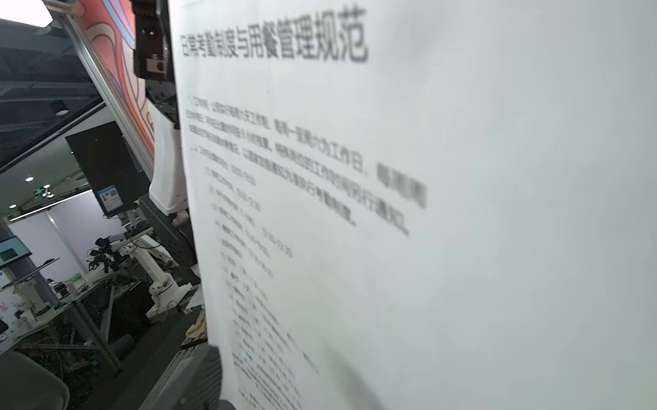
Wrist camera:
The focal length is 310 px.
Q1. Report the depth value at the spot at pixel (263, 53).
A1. 75 millimetres

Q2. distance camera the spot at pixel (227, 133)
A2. 106 millimetres

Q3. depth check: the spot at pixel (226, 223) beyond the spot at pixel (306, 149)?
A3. yep

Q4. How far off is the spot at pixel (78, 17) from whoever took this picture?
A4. 679 millimetres

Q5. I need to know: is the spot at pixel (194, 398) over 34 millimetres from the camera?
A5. yep

